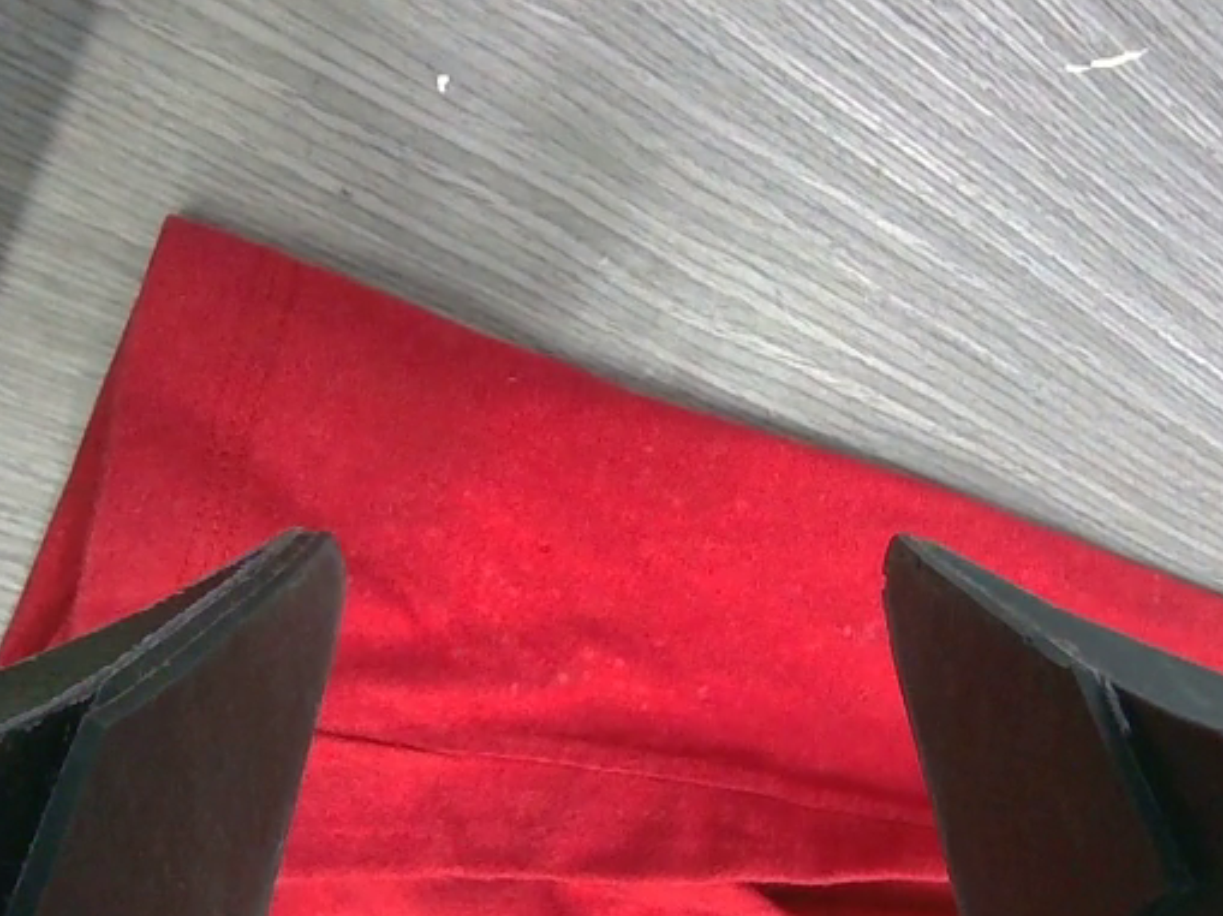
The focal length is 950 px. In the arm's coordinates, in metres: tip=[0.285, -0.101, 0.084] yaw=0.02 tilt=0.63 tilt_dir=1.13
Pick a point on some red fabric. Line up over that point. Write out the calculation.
Red fabric: pixel (611, 777)
Going straight down, the gripper lands at: (521, 436)
Gap right in the image: about 0.019 m
Gap up in the image: about -0.092 m
Image right, in the arm's axes = (cos(yaw), sin(yaw)) = (cos(0.02), sin(0.02)) = (1.000, 0.020)
Image up, in the arm's axes = (-sin(yaw), cos(yaw)) = (-0.020, 1.000)
Move = gap right * image right + gap up * image up = 0.019 * (1.000, 0.020) + (-0.092) * (-0.020, 1.000) = (0.021, -0.092) m
Target = tip + move = (0.285, -0.101) + (0.021, -0.092) = (0.306, -0.193) m
Distance to move = sqrt(0.021^2 + (-0.092)^2) = 0.094 m
Lined up already (within 0.02 m)? 0.094 >= 0.02, so no
